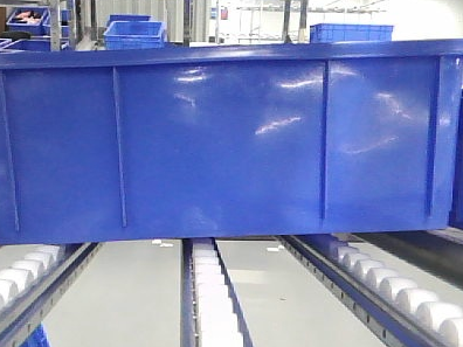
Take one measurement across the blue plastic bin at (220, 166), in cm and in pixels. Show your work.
Real span ≈ 16.9 cm
Edges: (217, 46), (222, 235)
Span in pixels = √((222 − 217)² + (235 − 46)²) = 189 px
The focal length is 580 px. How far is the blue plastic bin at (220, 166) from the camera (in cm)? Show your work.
Distance = focal length × real span ÷ span in pixels = 580 × 16.9 ÷ 189 = 51.9 cm
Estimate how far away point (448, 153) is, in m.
0.535
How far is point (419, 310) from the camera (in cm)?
37.5
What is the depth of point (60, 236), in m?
0.547
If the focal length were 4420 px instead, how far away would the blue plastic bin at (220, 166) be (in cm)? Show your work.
Distance = focal length × real span ÷ span in pixels = 4420 × 16.9 ÷ 189 = 395.2 cm
